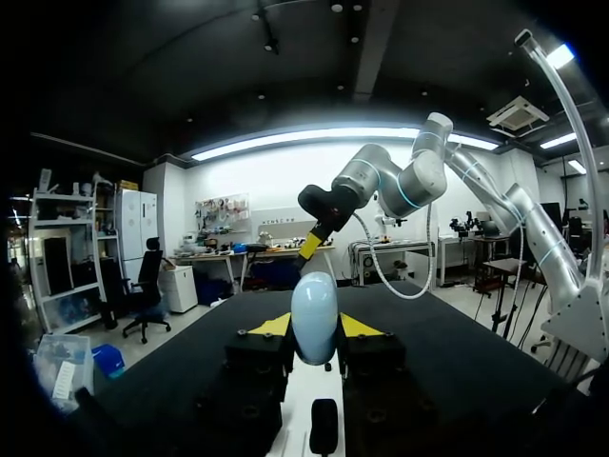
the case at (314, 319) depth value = 9.0 cm
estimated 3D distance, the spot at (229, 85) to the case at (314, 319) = 344.1 cm
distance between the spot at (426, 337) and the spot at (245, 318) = 45.1 cm
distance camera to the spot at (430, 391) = 18.0 cm
